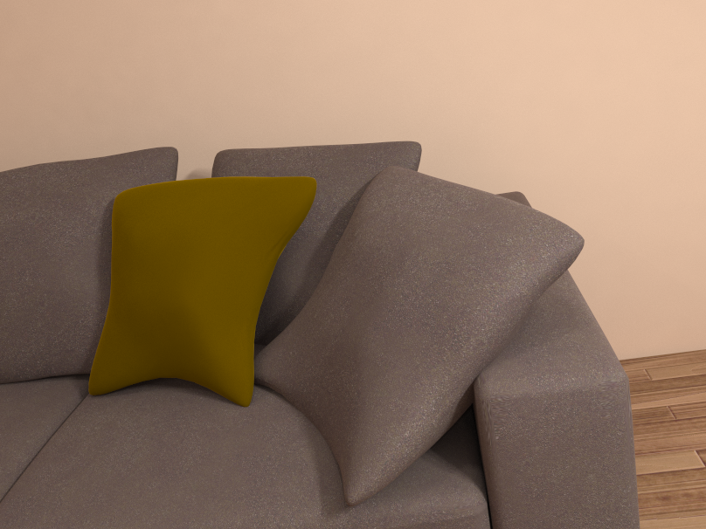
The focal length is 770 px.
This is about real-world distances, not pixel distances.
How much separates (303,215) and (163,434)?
59 centimetres

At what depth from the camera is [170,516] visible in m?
1.48

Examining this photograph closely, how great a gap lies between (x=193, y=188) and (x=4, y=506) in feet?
2.80

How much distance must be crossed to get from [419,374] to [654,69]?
1.63 meters

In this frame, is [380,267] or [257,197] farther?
[257,197]

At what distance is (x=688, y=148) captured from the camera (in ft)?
8.45

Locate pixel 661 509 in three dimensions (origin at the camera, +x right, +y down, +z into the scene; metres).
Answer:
(0.82, 0.65, 2.06)

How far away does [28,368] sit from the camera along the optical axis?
7.09 ft

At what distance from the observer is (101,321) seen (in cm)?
209

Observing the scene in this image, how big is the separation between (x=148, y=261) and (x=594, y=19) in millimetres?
1591

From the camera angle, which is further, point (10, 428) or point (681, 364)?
point (681, 364)

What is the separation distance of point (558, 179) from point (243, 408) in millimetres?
1428

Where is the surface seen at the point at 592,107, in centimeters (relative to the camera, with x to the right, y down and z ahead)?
(79, -52, 255)

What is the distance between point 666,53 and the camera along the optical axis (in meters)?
2.48

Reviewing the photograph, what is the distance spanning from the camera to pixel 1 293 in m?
2.12

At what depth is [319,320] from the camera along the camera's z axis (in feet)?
5.52

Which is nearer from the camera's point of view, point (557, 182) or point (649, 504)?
point (649, 504)

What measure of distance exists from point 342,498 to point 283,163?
1013 mm

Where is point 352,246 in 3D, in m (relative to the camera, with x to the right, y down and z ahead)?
(0.00, -0.04, 1.70)

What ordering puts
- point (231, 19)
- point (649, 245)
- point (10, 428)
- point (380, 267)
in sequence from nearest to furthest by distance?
point (380, 267), point (10, 428), point (231, 19), point (649, 245)

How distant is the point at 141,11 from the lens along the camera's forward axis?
2.54 metres

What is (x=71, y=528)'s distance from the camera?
1.50 meters

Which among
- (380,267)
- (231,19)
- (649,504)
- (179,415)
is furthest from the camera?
(231,19)
